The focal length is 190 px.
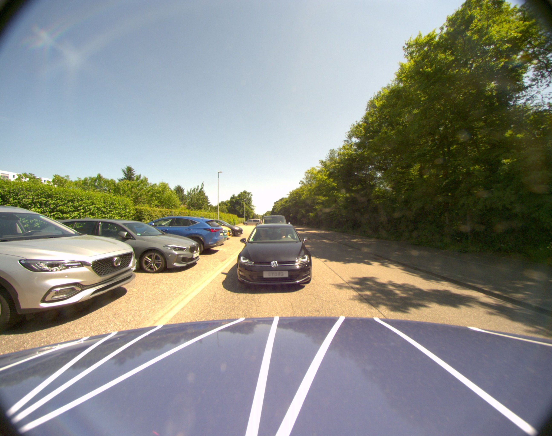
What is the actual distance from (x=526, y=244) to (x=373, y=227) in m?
12.0

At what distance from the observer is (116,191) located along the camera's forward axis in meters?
13.9

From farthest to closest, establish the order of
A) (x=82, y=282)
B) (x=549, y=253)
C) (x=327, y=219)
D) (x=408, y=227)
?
(x=327, y=219) > (x=408, y=227) > (x=549, y=253) > (x=82, y=282)

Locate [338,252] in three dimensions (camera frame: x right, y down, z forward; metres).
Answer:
(3.33, 1.75, 10.54)

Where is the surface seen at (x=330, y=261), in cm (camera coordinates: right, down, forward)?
(224, 170, 807)

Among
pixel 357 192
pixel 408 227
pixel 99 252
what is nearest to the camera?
pixel 99 252

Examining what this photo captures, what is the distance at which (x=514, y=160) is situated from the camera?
665cm

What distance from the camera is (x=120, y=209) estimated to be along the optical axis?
10.6m

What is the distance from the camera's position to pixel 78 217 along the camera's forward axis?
8330mm

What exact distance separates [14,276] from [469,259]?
13.2 metres

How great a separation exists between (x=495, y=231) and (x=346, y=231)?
15.7 m

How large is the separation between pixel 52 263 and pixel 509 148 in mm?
14776

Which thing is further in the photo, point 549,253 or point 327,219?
point 327,219

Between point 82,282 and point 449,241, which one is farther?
point 449,241

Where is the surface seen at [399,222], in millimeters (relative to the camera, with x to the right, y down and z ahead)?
(10830, 219, 17109)

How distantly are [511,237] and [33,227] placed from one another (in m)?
15.1

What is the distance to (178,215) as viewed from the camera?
1797cm

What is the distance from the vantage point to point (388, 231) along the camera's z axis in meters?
17.3

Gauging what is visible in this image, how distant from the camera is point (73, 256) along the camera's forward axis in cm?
308

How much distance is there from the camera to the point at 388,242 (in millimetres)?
14812

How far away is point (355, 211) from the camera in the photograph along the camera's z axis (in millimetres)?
21471

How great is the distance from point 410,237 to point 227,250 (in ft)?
43.7
